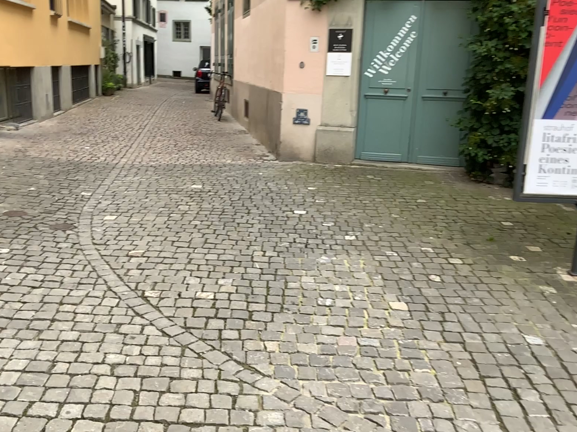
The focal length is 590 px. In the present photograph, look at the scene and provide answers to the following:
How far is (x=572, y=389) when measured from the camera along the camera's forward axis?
2.86 m

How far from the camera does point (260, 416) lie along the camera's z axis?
2445 millimetres

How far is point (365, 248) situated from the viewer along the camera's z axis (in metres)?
4.57

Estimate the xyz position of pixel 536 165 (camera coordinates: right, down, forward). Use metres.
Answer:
(1.67, -0.34, 4.05)

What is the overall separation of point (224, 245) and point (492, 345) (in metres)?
2.08

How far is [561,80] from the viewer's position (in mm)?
3886

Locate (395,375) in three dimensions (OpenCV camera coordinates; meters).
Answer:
(0.51, 0.77, 2.86)

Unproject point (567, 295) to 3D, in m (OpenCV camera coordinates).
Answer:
(1.81, 0.52, 3.94)

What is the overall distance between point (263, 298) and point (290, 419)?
1214 mm

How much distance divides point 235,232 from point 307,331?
69.3 inches

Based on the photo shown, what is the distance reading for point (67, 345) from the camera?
2.85 m

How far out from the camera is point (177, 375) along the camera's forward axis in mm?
2687

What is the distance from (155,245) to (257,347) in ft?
5.60

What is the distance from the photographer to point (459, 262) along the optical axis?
14.4 feet

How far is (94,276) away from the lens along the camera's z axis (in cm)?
376

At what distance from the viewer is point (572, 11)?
377 cm
